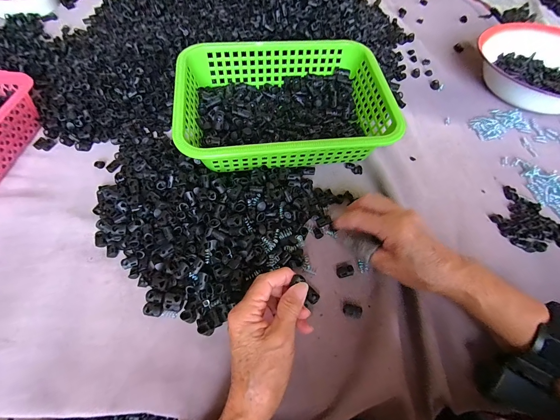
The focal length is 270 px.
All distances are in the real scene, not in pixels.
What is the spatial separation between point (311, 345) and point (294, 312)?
76 millimetres

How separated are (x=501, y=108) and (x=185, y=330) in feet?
2.17

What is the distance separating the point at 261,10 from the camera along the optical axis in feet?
1.61

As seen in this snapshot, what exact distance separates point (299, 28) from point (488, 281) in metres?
0.48

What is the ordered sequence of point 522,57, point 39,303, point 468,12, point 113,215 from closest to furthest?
point 39,303 < point 113,215 < point 522,57 < point 468,12

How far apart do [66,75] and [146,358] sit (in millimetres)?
528

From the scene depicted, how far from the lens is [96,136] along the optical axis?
0.45m

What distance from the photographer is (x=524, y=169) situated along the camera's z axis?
442mm

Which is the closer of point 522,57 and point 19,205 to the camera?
point 19,205

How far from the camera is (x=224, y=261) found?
314mm

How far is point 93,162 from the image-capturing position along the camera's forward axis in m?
0.42

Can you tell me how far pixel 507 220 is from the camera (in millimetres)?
382

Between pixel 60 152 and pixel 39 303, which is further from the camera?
pixel 60 152

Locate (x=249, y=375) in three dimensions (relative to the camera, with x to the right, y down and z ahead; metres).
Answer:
(-0.024, 0.134, 0.219)

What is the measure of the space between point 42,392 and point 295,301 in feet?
0.89

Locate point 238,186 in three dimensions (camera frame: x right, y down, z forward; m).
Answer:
(-0.052, -0.030, 0.339)

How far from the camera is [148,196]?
1.180 feet

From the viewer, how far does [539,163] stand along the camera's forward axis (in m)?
0.46

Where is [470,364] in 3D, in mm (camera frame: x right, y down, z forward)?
(199, 161, 282)

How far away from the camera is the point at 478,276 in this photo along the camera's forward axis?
263mm

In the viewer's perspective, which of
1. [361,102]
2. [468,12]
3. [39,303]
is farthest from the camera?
[468,12]

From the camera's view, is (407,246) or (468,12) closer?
(407,246)

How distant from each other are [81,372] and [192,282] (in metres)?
0.14
